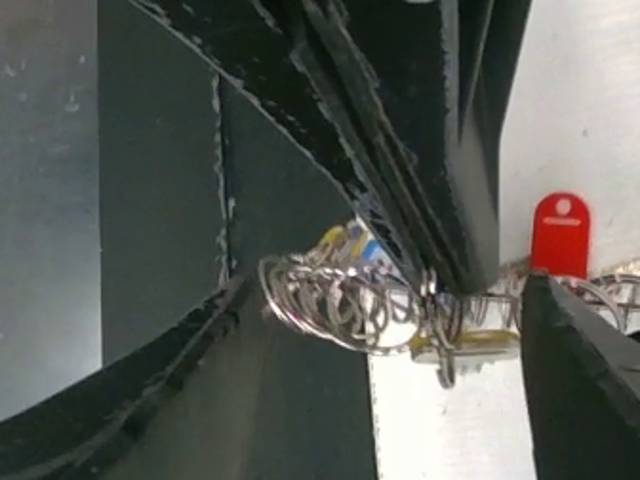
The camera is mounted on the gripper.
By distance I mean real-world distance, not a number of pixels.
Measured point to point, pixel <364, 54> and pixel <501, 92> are 0.054 m apart.
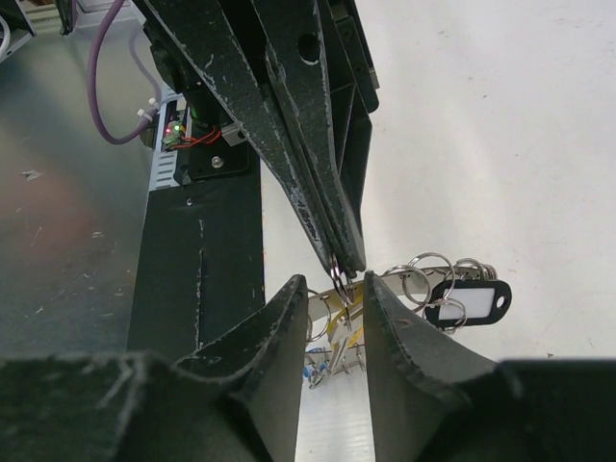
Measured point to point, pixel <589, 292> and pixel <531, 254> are 0.055 m apart.
